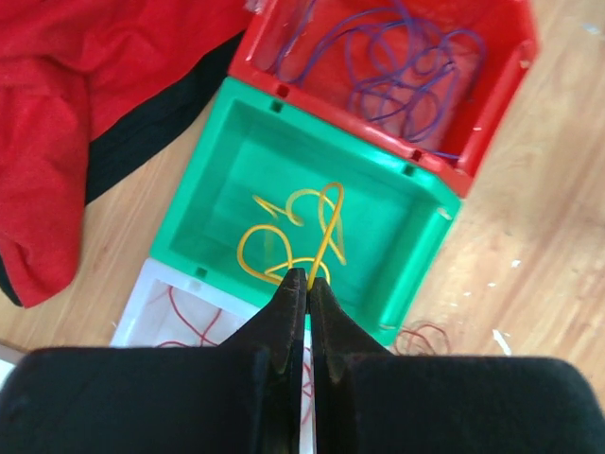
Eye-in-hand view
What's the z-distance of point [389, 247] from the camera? 12.9 in.
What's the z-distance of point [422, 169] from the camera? 9.7 in.
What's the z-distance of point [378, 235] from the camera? 12.9 in.
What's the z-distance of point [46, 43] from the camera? 10.2 in.
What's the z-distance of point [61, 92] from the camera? 11.0 in.
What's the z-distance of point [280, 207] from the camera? 12.8 in.
